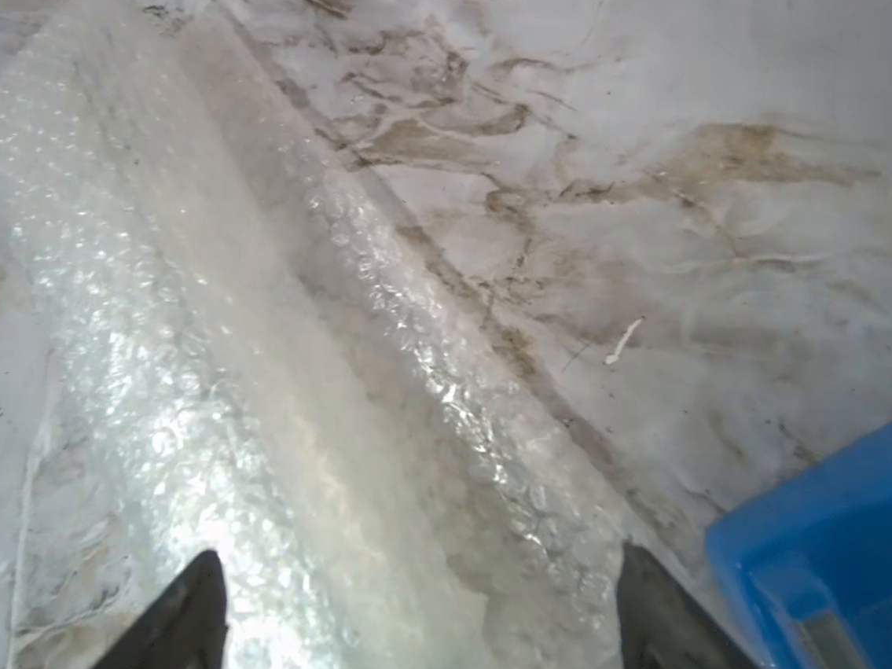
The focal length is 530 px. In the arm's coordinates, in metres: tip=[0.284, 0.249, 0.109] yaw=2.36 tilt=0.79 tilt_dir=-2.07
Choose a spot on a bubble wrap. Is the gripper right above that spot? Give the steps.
Bubble wrap: at (253, 455)
Going straight down, the gripper lands at: (497, 515)
Offset right in the picture ≈ -0.071 m
Offset up in the picture ≈ 0.019 m
Picture right, in the arm's axes = (cos(yaw), sin(yaw)) = (cos(2.36), sin(2.36)) = (-0.710, 0.704)
Picture up, in the arm's axes = (-sin(yaw), cos(yaw)) = (-0.704, -0.710)
Move = offset right × picture right + offset up × picture up = -0.071 × (-0.710, 0.704) + 0.019 × (-0.704, -0.710) = (0.037, -0.063) m
Goal = tip + move = (0.284, 0.249) + (0.037, -0.063) = (0.321, 0.186) m
Length of the move = √(0.037² + (-0.063)²) = 0.073 m
Lined up (within 0.02 m)? 0.073 ≥ 0.02, so no
